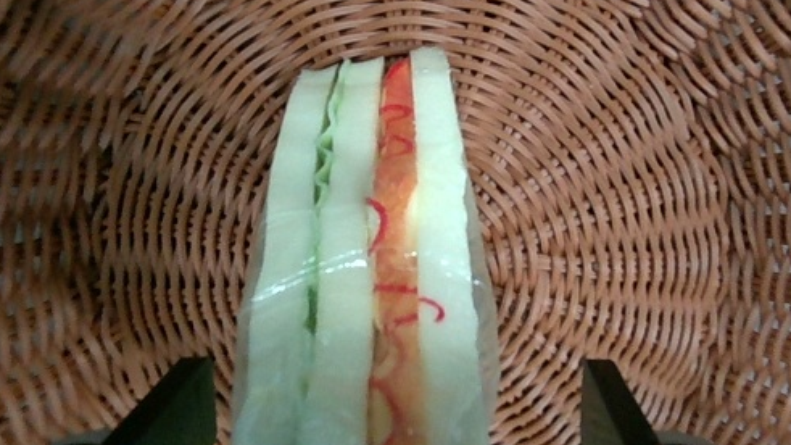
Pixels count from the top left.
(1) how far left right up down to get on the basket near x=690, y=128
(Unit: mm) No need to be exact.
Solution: 96 millimeters to the right, 57 millimeters up
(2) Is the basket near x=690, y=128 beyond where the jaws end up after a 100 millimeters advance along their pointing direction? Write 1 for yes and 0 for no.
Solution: 0
